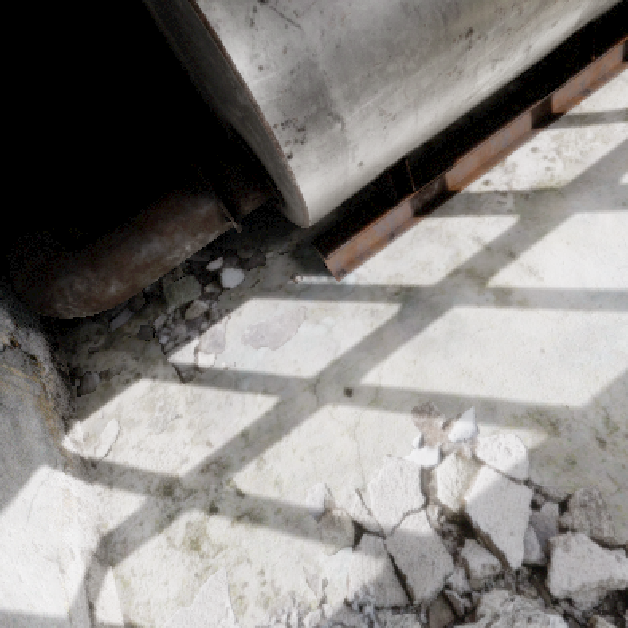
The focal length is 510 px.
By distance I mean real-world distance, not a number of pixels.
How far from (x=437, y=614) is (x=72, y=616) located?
87.9 inches

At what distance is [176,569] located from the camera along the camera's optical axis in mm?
3924

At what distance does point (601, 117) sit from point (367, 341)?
3.09 m

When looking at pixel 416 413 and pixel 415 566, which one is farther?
pixel 416 413

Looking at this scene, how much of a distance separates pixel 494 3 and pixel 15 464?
4.58 meters

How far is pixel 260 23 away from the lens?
2.60 meters

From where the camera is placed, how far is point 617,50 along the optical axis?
4.73 meters

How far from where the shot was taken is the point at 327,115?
10.1 feet

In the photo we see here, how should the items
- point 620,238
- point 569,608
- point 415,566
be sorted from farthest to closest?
point 620,238 > point 415,566 > point 569,608

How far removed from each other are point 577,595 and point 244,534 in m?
2.10

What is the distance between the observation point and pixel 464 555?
3335 millimetres

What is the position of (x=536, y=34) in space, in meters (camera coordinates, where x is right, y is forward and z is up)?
(1.70, 3.66, 2.14)

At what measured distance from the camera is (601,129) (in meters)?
4.58

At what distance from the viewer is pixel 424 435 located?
377 centimetres

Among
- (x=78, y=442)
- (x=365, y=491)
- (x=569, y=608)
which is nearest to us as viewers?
(x=569, y=608)

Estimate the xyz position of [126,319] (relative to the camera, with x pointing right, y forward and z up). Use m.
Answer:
(-1.99, 5.42, -0.03)

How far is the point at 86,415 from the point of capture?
4964mm

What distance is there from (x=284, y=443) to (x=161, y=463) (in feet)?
3.60

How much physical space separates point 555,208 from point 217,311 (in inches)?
127

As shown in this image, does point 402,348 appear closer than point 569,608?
No

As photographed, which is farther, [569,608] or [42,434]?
[42,434]

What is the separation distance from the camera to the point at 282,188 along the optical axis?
157 inches

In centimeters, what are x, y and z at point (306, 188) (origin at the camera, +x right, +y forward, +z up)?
(-5, 349, 89)
